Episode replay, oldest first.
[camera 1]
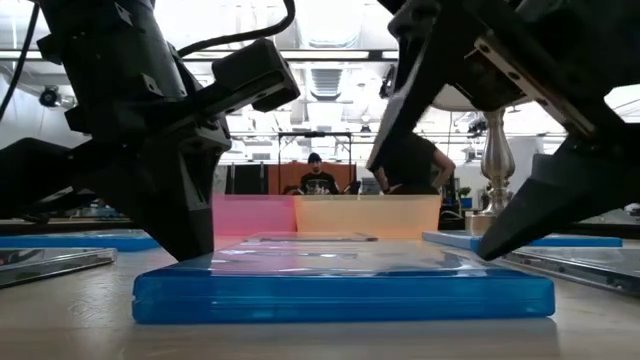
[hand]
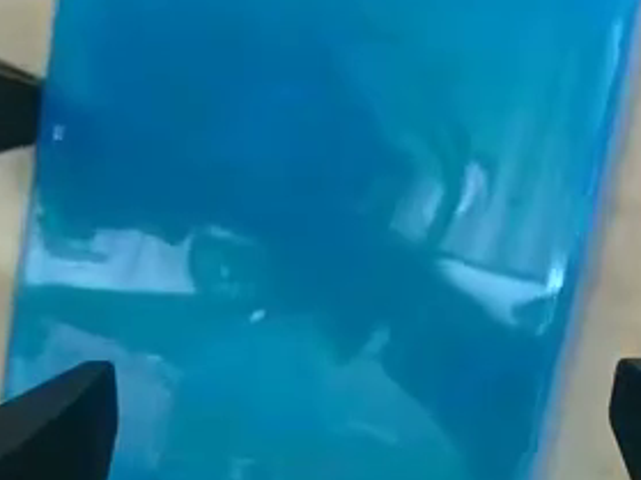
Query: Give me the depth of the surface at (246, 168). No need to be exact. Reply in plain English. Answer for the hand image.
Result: Approximately 6 inches.
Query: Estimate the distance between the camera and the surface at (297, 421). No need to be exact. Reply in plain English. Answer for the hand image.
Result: Approximately 6 inches.
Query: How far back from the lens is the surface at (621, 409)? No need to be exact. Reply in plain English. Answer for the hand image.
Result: Estimated at 4 inches.
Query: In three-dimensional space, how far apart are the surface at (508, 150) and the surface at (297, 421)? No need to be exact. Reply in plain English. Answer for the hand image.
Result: Roughly 3 inches in a straight line.
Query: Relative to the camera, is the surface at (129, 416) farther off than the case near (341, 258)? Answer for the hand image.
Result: Yep
